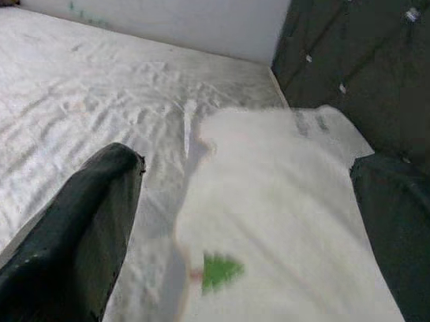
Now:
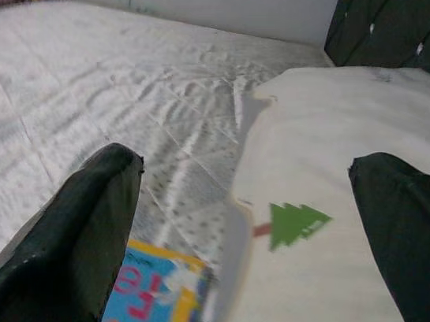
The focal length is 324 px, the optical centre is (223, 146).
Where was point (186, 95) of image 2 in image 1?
[139, 123]
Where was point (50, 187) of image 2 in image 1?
[10, 231]
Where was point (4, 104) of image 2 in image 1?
out of view
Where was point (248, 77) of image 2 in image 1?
[198, 100]
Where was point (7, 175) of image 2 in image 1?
out of view
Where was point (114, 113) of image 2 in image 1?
[69, 147]
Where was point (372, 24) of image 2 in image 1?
[308, 56]
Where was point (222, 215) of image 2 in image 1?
[167, 248]
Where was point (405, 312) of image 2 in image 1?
on the gripper
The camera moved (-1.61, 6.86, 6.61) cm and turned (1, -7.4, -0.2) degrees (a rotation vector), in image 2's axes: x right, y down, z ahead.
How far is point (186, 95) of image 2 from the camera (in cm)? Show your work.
Same point in image 1: (139, 123)
Lens distortion: small
Corrected for the turn = (139, 123) rotated by (-1, 7.4, 0.2) degrees = (183, 129)
Shift in y = 129 - 95 = 34 px
Pixels from centre = 129 - 146 = -17 px
Depth = (focal length * move down - pixels from centre * move ahead) / shift = (324 * 6.86 - (-17) * 6.61) / 34 = (2222.64 - (-112.37)) / 34 = 2335.01 / 34 = 68.7 cm
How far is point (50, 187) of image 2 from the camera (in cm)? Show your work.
Same point in image 1: (10, 231)
Lens distortion: small
Corrected for the turn = (10, 231) rotated by (-1, 7.4, 0.2) degrees = (64, 230)
Shift in y = 230 - 187 = 43 px
Pixels from centre = 230 - 146 = 84 px
Depth = (focal length * move down - pixels from centre * move ahead) / shift = (324 * 6.86 - 84 * 6.61) / 43 = (2222.64 - 555.24) / 43 = 1667.4 / 43 = 38.8 cm
